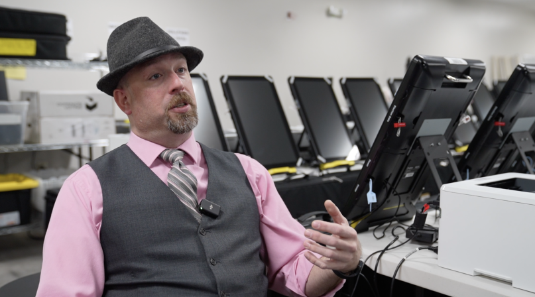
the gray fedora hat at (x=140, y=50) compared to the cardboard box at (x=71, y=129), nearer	The gray fedora hat.
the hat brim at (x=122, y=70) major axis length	0.9 ft.
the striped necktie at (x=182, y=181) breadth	0.2 ft.
